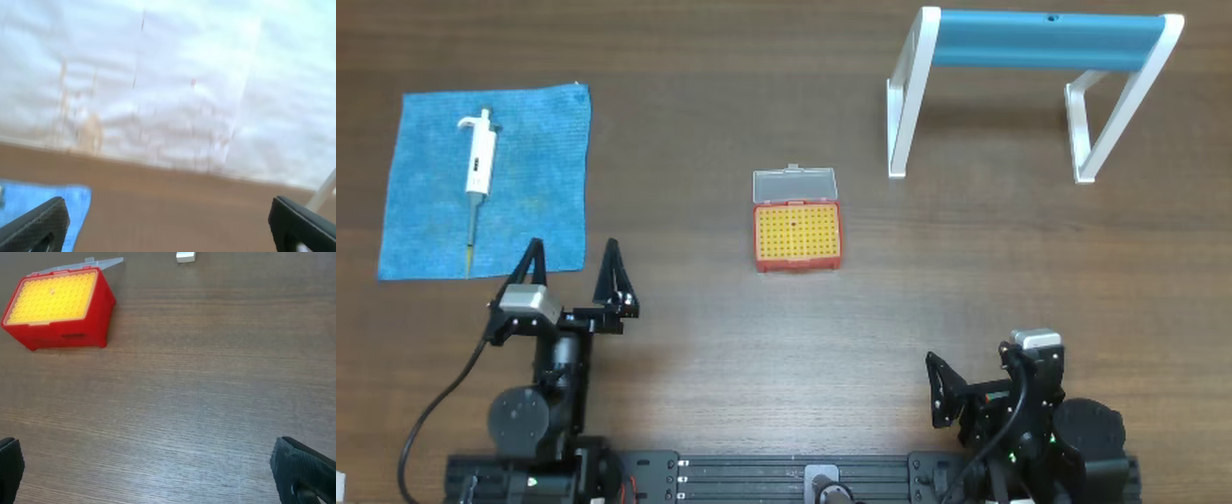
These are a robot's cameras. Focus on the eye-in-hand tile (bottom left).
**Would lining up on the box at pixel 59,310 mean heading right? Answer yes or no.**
No.

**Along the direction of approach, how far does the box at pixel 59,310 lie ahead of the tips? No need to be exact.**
Estimated 0.24 metres.

